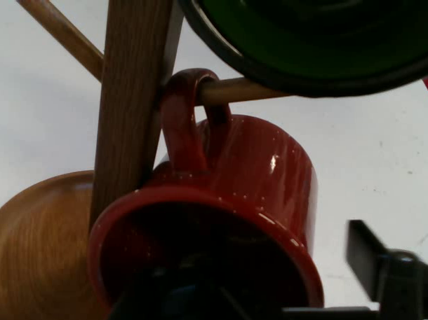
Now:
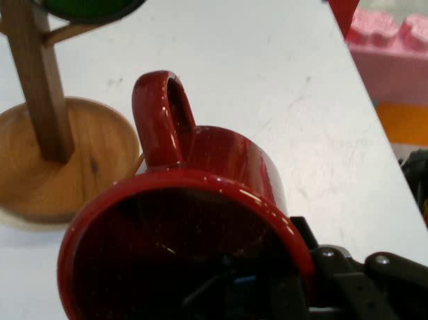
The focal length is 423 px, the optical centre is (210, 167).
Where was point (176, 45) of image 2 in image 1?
hidden
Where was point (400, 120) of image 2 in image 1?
out of view
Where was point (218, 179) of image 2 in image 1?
moved
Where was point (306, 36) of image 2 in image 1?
[423, 150]
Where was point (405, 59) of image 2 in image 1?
out of view
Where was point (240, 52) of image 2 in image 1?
[347, 154]
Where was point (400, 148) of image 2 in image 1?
out of view
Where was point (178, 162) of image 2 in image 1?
moved
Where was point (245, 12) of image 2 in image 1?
[347, 108]
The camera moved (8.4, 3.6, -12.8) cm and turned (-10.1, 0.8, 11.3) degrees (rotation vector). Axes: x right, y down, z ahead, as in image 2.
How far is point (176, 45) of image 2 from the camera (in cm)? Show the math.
Match in image 1: hidden, so can't triangulate
Depth ≈ 56.0 cm
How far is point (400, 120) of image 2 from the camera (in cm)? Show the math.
Match in image 1: out of view, so can't triangulate
Depth ≈ 121.6 cm
